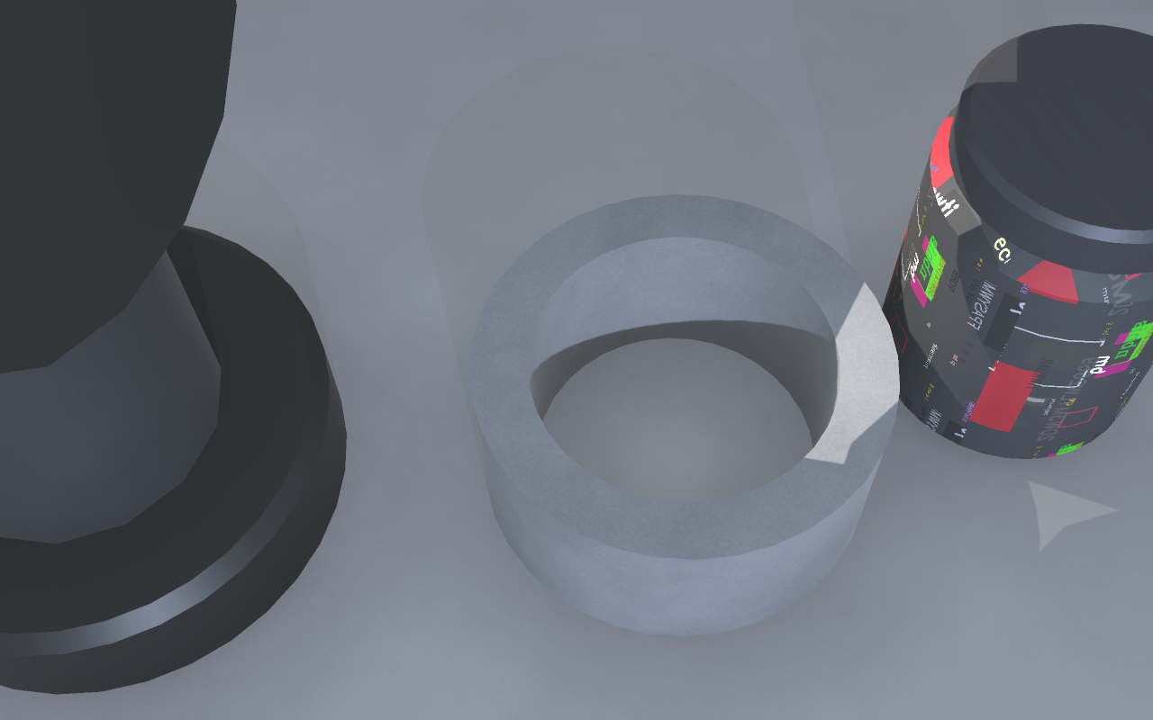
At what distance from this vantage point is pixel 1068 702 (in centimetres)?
32.7

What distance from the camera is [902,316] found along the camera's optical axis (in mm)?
349

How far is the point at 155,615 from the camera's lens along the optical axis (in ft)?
1.015

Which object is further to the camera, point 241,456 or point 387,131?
point 387,131

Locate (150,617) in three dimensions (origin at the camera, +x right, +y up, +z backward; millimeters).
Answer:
(-98, -60, -309)

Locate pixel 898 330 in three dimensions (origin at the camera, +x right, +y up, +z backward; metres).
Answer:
(0.085, 0.008, -0.354)

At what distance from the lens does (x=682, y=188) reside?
1.364 ft

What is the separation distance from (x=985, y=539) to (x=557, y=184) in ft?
0.547

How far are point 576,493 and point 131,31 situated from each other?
0.463ft

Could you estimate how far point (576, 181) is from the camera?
418mm

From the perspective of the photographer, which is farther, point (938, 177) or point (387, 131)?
point (387, 131)

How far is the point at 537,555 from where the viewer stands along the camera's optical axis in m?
0.333

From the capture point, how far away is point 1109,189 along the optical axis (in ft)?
0.938

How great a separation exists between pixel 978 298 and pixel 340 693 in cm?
18.2

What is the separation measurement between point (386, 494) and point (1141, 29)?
0.295m

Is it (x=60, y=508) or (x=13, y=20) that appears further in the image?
(x=60, y=508)

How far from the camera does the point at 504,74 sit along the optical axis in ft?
1.453

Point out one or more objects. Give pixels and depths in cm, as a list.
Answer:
- jar (1033, 247): 29.2 cm
